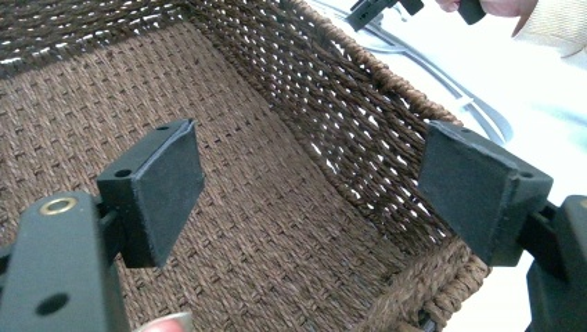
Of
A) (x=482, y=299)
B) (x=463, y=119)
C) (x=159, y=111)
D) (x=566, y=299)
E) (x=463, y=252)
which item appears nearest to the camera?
(x=566, y=299)

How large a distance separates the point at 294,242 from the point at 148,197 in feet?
0.539

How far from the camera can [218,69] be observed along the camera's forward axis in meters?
0.318

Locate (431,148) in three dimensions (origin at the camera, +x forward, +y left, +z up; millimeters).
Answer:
(103, -47, 6)

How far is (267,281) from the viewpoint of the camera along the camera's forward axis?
0.687ft

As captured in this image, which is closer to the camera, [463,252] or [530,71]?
[463,252]

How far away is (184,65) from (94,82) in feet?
0.282

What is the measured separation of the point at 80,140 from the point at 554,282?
0.304 meters

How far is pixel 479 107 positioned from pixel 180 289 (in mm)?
359

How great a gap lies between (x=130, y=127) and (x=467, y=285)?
27.1cm

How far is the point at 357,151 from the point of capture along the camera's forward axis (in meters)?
0.219

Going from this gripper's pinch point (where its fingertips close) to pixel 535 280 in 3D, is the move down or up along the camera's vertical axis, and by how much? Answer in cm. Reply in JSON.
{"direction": "down", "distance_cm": 3.2}

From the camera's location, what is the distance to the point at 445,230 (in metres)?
0.185

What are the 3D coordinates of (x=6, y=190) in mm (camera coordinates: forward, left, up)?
(221, 213, -18)

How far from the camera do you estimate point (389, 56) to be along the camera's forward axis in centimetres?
37.8

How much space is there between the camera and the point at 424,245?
0.682 ft

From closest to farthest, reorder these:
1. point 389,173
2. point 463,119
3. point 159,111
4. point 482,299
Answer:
1. point 389,173
2. point 482,299
3. point 159,111
4. point 463,119

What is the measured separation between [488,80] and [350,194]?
0.269 meters

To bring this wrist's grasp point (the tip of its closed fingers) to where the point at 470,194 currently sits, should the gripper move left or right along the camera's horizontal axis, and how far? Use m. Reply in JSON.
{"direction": "right", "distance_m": 0.046}

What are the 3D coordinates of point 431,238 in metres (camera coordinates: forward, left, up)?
(0.199, -0.091, -0.048)

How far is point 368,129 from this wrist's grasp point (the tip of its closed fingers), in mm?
103

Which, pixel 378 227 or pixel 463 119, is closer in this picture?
pixel 378 227

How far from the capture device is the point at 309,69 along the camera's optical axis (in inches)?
8.72

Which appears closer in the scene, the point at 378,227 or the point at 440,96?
the point at 378,227

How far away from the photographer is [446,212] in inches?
3.87

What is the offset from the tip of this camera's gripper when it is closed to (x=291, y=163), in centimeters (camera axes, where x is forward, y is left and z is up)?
(15.8, 0.7, -0.3)

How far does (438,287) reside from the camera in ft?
0.390
